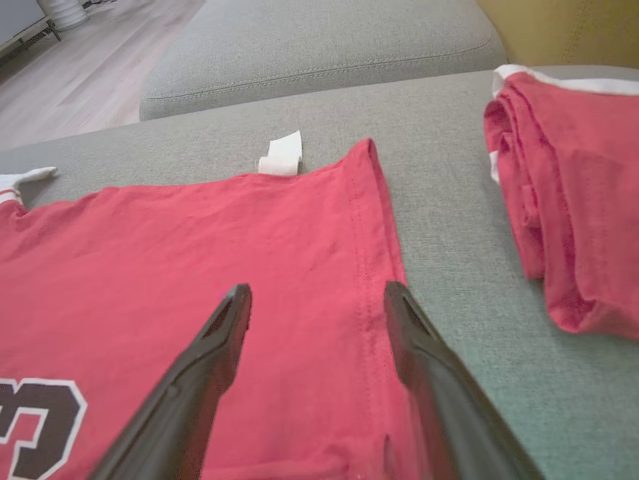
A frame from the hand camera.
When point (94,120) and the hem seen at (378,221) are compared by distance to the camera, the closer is the hem seen at (378,221).
